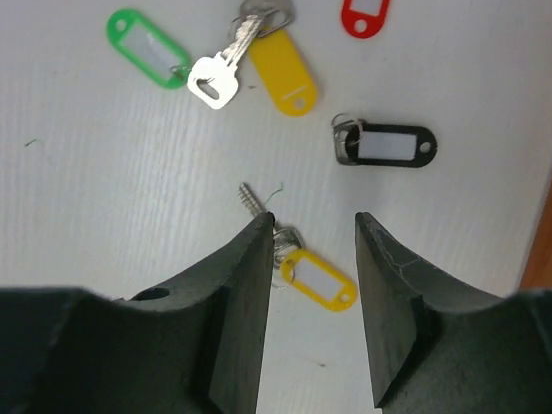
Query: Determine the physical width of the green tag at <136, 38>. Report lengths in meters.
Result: Approximately 0.022 meters
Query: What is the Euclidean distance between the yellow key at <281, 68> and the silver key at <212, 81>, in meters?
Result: Approximately 0.037 meters
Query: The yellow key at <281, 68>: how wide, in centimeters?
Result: Approximately 2.2 centimeters
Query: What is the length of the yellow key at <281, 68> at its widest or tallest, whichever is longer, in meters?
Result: Approximately 0.043 meters
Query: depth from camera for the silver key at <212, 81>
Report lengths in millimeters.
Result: Approximately 200 millimeters
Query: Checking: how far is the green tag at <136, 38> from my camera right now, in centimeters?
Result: Approximately 19.6 centimeters
